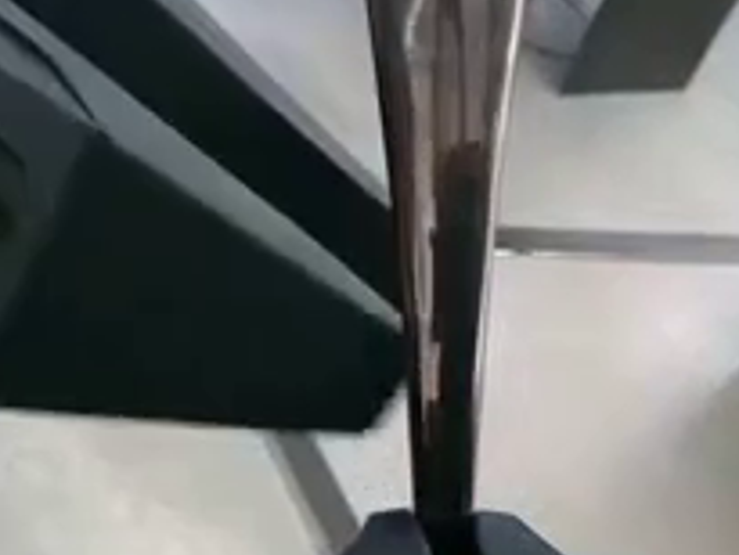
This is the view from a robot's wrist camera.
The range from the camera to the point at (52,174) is 10 cm.
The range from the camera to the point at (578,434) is 218 cm.
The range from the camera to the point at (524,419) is 212 cm.
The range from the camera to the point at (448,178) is 11 cm.
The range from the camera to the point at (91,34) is 13 cm.
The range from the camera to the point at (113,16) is 14 cm.
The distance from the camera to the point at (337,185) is 14 cm.
